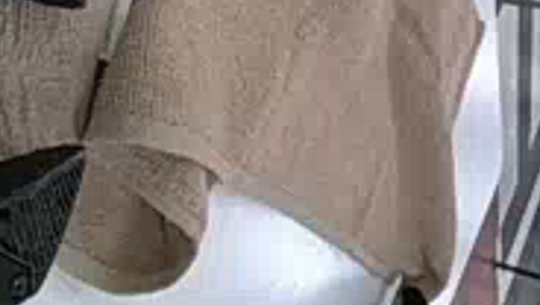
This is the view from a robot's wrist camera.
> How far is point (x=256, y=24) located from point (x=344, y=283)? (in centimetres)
It's about 28cm.
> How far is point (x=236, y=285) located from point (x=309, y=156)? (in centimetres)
It's about 9cm.
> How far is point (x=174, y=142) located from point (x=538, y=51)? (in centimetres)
It's about 552cm.
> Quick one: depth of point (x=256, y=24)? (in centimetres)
The depth is 27cm.
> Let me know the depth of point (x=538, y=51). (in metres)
Roughly 5.18m.
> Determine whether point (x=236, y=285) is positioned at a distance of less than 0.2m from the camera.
No
